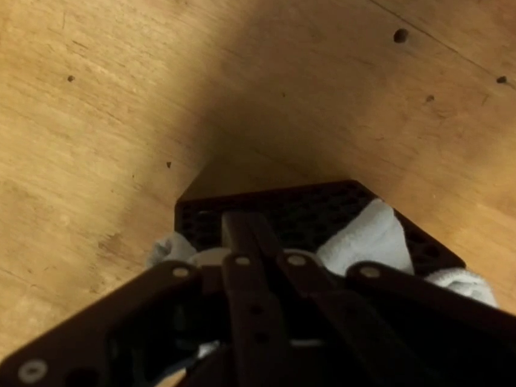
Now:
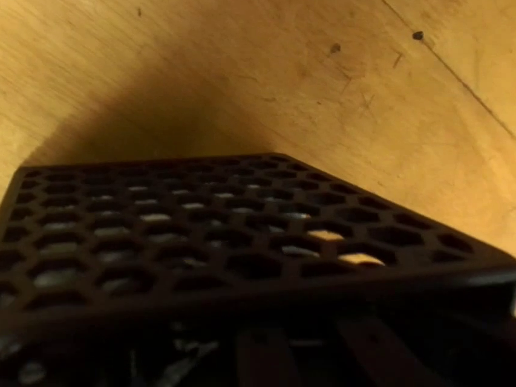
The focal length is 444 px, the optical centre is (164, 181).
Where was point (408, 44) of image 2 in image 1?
[493, 87]
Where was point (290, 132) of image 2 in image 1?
[397, 160]
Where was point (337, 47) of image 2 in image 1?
[431, 97]
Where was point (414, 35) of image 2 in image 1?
[498, 80]
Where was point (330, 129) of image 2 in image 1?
[430, 155]
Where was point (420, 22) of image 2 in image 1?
[502, 69]
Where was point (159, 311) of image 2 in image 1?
on the gripper
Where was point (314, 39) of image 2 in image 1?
[412, 94]
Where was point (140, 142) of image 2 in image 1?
[287, 175]
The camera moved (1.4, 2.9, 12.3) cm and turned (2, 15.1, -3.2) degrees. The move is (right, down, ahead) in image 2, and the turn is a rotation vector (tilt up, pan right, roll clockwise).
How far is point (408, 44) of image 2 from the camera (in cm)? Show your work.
Match in image 1: (493, 87)
Lens distortion: small
Corrected for the turn = (493, 87) rotated by (-2, -15.1, 3.2) degrees = (341, 128)
Parallax in y = 128 - 44 = 84 px
Pixels from centre = 128 - 181 = -53 px
Depth = (focal length * move down - pixels from centre * move ahead) / parallax = (444 * 2.9 - (-53) * 12.3) / 84 = (1287.6 - (-651.9)) / 84 = 1939.5 / 84 = 23.1 cm
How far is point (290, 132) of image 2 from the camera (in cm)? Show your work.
Match in image 1: (397, 160)
Lens distortion: small
Corrected for the turn = (397, 160) rotated by (-2, -15.1, 3.2) degrees = (263, 186)
Parallax in y = 186 - 132 = 54 px
Pixels from centre = 186 - 181 = 5 px
Depth = (focal length * move down - pixels from centre * move ahead) / parallax = (444 * 2.9 - 5 * 12.3) / 54 = (1287.6 - 61.5) / 54 = 1226.1 / 54 = 22.7 cm
